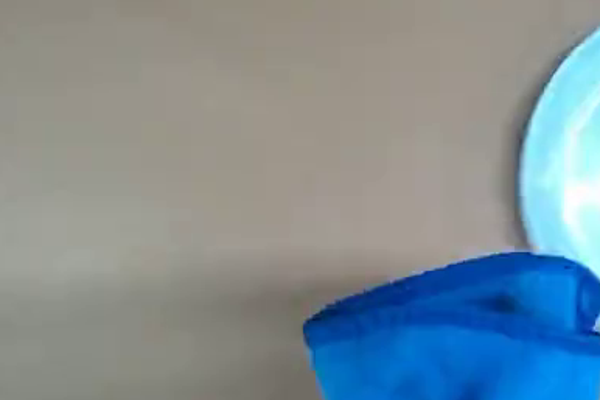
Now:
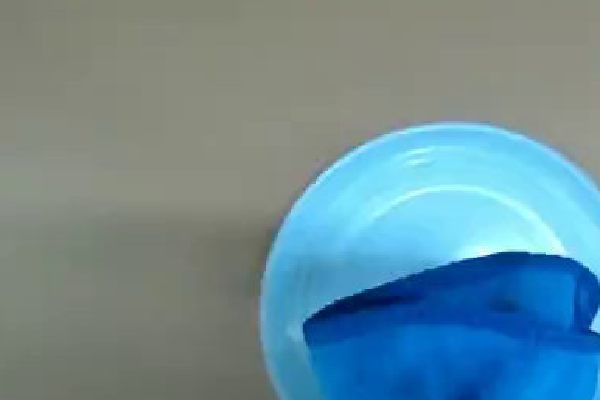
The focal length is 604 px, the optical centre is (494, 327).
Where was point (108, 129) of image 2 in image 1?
[361, 50]
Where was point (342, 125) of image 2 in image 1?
[563, 20]
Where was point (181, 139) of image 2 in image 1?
[424, 51]
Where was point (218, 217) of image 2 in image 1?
[463, 118]
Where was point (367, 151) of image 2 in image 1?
out of view
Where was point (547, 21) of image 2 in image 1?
out of view
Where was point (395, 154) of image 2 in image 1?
out of view
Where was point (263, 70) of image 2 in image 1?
out of view
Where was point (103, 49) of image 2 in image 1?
out of view
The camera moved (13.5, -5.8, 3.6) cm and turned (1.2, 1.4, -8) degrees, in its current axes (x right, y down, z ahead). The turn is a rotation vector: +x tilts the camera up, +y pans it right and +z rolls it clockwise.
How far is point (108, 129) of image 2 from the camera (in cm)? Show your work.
Match in image 1: (361, 50)
Lens distortion: small
With the camera's turn undone = (361, 50) rotated by (-1.2, -1.4, 8) degrees = (386, 47)
Disparity in x = 386 - 108 = 278 px
Pixels from centre = 386 - 494 = -108 px
Depth = (focal length · move right - pixels from centre · move ahead) / disparity = (604 · 13.5 - (-108) · 3.6) / 278 = (8154 - (-388.8)) / 278 = 8542.8 / 278 = 30.7 cm
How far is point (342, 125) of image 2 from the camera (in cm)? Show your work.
Match in image 1: (563, 20)
Lens distortion: small
With the camera's turn undone = (563, 20) rotated by (-1.2, -1.4, 8) degrees = (588, 48)
Disparity in x = 588 - 342 = 246 px
Pixels from centre = 588 - 494 = 94 px
Depth = (focal length · move right - pixels from centre · move ahead) / disparity = (604 · 13.5 - 94 · 3.6) / 246 = (8154 - 338.4) / 246 = 7815.6 / 246 = 31.8 cm
